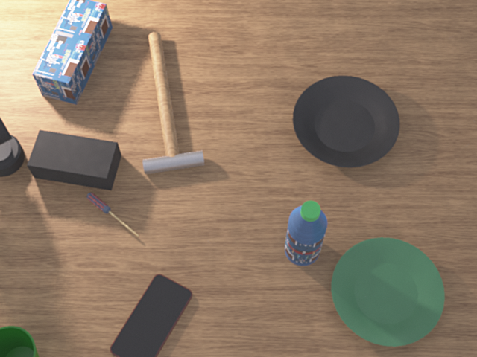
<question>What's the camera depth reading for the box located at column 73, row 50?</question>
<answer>4.4ft</answer>
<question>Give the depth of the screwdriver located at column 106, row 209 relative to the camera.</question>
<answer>4.2ft</answer>
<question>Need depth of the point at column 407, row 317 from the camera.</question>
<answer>3.9ft</answer>
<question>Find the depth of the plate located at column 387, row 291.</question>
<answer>4.0ft</answer>
